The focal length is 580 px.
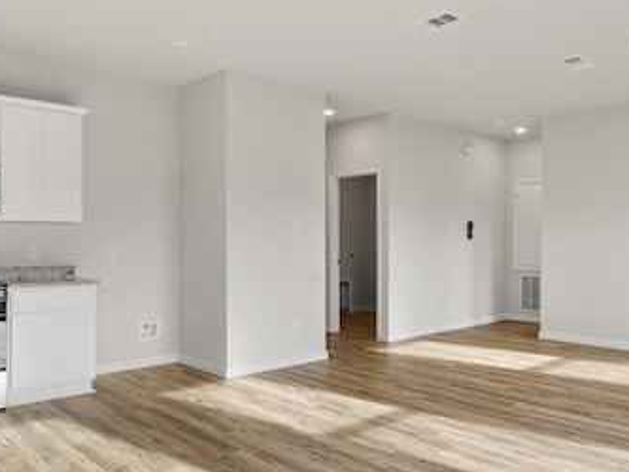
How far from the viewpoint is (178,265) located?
603 centimetres

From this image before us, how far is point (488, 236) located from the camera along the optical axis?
835 cm

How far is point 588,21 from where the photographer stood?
3.81 m

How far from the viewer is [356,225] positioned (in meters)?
9.87

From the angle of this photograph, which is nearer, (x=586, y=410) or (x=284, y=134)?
(x=586, y=410)

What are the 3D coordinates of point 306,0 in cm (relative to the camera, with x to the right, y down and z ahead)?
(-3, -148, 375)

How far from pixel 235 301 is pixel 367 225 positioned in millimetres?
5024

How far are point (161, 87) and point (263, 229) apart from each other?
1750mm

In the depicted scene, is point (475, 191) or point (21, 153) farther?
point (475, 191)

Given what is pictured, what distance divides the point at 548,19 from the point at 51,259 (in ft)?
14.4

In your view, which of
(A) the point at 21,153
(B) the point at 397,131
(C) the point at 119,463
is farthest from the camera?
(B) the point at 397,131

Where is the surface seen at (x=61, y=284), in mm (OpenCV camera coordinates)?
(-1906, 375, 4831)

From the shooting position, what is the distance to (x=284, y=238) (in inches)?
228

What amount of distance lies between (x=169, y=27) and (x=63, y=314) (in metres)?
2.31

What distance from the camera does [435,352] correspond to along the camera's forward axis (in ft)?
20.6

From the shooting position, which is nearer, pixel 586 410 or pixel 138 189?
pixel 586 410

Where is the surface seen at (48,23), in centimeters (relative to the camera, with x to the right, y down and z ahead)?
(-182, -148, 444)

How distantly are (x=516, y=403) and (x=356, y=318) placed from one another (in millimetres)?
4913

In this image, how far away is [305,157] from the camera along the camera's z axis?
5972 mm

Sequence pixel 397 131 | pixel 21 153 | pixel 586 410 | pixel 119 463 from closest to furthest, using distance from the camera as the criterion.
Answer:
pixel 119 463, pixel 586 410, pixel 21 153, pixel 397 131

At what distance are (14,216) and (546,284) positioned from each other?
5.62 m

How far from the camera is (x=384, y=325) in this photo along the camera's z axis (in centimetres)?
706

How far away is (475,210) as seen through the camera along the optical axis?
8169mm
